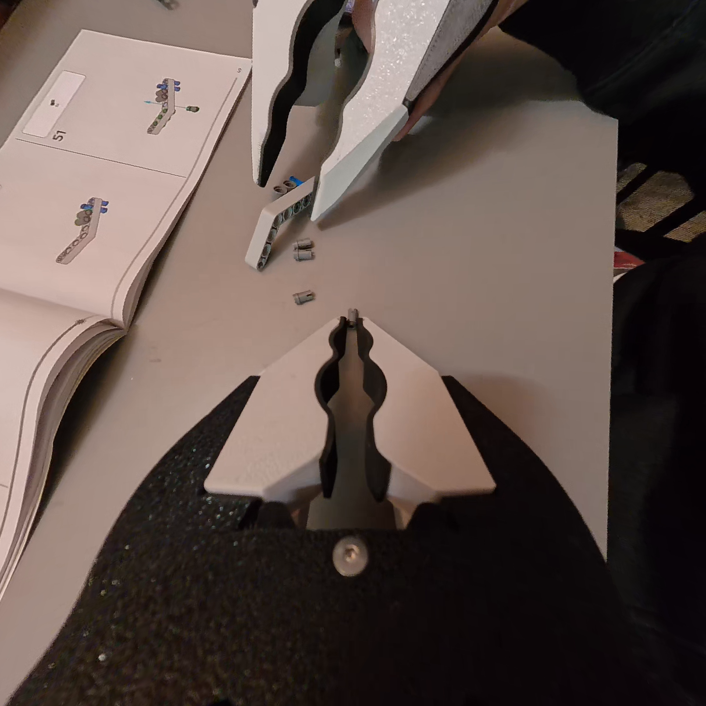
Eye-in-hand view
Operator: Camera distance of the spot at pixel (x=160, y=284), in inches? A rough figure will do. Say it as you would aloud.
Robot: Six inches
Operator: How far does the spot at pixel (x=383, y=276) lie from the point of view of this shot, in inches? A rough figure will do. Say it as you would aloud.
Robot: Six inches
Operator: Is the spot at pixel (x=381, y=391) farther from the camera than the spot at pixel (x=658, y=482)?
Robot: No
Operator: Not the pixel distance, the real one: how far is the spot at pixel (x=375, y=200) from the spot at pixel (x=160, y=284), in inches? A rough figure will do. Say it as you would aloud.
Robot: Five inches
Operator: How far do you reckon the spot at pixel (x=383, y=276) is from the spot at pixel (x=381, y=391), in inches? A rough figure will do. Say it as you would aloud.
Robot: Three inches
Operator: distance from camera to the spot at pixel (x=176, y=593), in inches? A rough figure will do. Say it as you would aloud.
Robot: Two inches
